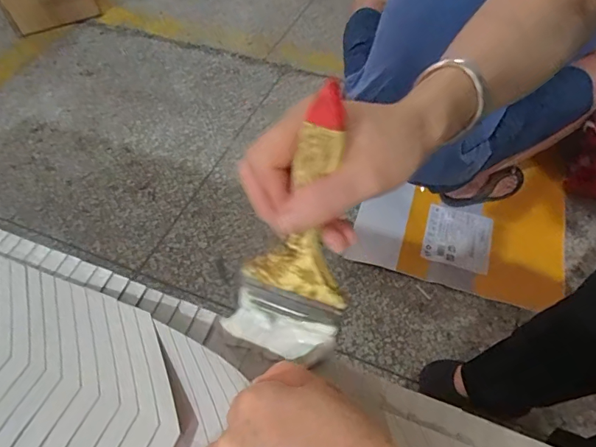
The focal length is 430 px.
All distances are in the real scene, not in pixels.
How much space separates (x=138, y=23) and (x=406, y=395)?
7.771 feet

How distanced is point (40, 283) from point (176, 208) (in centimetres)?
101.3

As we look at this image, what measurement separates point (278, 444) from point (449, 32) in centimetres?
99.8

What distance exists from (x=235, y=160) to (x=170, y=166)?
0.217 meters

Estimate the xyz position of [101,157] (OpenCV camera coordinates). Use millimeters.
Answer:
(-685, -231, 1500)

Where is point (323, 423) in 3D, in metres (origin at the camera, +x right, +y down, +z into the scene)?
(0.011, 0.087, 0.187)

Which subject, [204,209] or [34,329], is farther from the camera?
[204,209]

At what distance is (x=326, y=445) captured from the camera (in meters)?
0.180

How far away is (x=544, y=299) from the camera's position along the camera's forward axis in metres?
1.151

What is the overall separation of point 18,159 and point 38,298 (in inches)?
56.74

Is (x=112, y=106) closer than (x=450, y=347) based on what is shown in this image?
No

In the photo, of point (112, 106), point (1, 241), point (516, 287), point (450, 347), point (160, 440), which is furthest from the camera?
point (112, 106)

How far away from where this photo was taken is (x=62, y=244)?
4.155 ft

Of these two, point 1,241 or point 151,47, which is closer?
point 1,241

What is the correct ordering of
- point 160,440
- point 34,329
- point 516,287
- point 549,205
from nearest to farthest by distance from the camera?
point 160,440
point 34,329
point 516,287
point 549,205

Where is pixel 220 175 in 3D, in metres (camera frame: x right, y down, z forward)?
(-0.255, -0.158, 1.414)

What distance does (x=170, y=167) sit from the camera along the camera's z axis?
4.733 ft

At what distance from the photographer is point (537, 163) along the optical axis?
1294 millimetres

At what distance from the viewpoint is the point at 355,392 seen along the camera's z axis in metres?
0.290

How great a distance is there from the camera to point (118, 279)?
0.340 meters

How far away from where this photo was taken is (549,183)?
51.36 inches

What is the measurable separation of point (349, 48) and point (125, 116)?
0.891 meters

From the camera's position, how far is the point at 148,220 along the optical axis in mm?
1313
